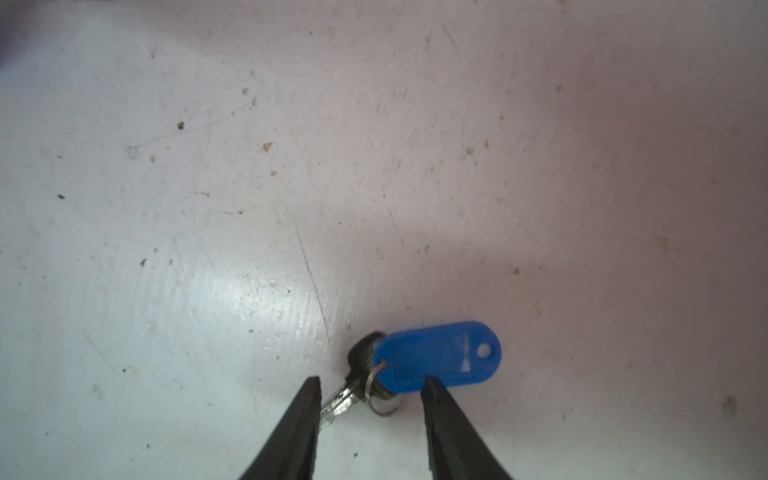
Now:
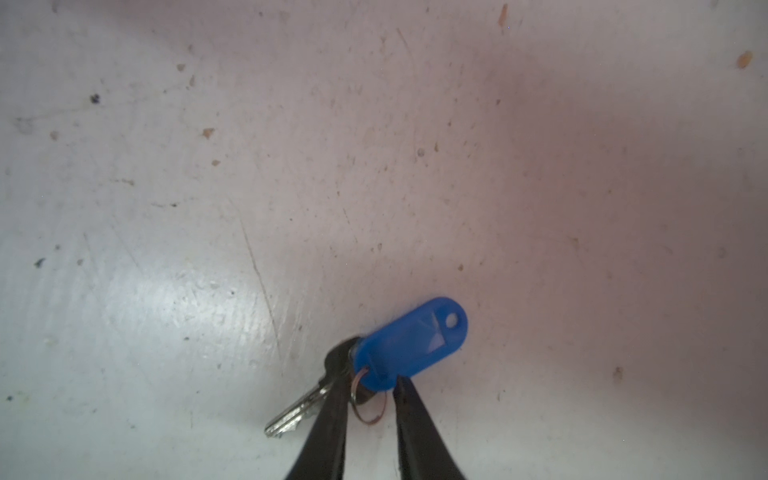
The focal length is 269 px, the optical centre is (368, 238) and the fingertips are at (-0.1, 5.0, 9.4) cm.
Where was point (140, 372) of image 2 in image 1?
[215, 358]
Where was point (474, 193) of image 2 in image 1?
[531, 190]
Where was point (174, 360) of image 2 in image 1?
[241, 349]
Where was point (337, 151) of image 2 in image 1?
[382, 155]
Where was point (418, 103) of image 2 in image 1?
[466, 100]
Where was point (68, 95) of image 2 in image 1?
[162, 124]
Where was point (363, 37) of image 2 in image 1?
[407, 40]
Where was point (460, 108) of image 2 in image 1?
[514, 99]
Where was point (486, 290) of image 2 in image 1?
[547, 296]
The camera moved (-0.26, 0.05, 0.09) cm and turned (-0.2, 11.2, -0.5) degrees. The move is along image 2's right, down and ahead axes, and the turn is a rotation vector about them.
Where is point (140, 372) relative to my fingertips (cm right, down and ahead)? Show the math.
Match in image 1: (215, 358)
Lens distortion: small
Without the rotation = (215, 358) rotated by (0.2, -11.2, 0.5) degrees = (135, 373)
Shift in x = 135 - 140 = -5 px, too small to triangulate
Depth ≈ 9.8 cm
Right of the camera ≈ -8.4 cm
Down from the camera ≈ 4.6 cm
Offset = (right, down, depth) - fingertips = (-8.4, 4.6, 9.8) - (-0.1, 5.0, 9.4) = (-8.3, -0.4, 0.4) cm
Would the fingertips close on that exact spot? no
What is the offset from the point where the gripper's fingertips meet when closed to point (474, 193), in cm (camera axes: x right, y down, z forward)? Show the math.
Match in image 1: (531, 190)
Lens distortion: small
Without the rotation = (531, 190) rotated by (0.2, -11.2, 0.5) degrees = (466, 194)
Shift in x = 466 - 474 = -8 px, too small to triangulate
Depth ≈ 10.6 cm
Right of the camera = (x - centre x) · depth / focal length = (474 - 368) · 10.6 / 269 = 4.2 cm
Down from the camera = (y - centre y) · depth / focal length = (193 - 238) · 10.6 / 269 = -1.8 cm
Offset = (right, down, depth) - fingertips = (4.2, -1.8, 10.6) - (-0.1, 5.0, 9.4) = (4.3, -6.8, 1.2) cm
Would the fingertips close on that exact spot? no
